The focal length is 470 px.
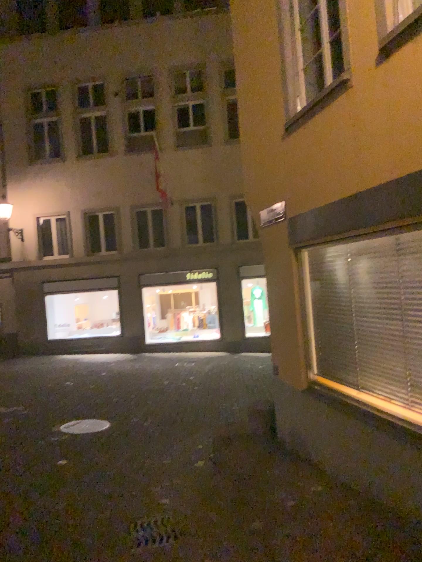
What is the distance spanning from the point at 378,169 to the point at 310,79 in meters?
1.62

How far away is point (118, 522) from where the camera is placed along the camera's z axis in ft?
12.6

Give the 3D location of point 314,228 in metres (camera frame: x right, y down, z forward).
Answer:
(0.97, -0.44, 4.36)

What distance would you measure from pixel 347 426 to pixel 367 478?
44cm

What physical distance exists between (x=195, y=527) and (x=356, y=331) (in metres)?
2.09

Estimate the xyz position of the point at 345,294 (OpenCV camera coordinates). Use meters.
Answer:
(1.23, 0.18, 4.25)

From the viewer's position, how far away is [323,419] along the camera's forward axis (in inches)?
170

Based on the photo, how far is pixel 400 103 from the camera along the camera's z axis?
10.1 feet

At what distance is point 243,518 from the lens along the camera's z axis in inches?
146

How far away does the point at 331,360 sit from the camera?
4.62 metres

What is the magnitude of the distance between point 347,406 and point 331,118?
2500 millimetres

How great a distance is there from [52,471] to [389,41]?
4998 millimetres

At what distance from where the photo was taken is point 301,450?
4754 mm

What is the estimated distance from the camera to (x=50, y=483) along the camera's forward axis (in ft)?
15.4

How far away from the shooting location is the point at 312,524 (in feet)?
11.5

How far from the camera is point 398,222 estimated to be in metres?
3.16

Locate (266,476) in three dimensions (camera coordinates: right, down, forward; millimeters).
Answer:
(535, 1930, 4465)
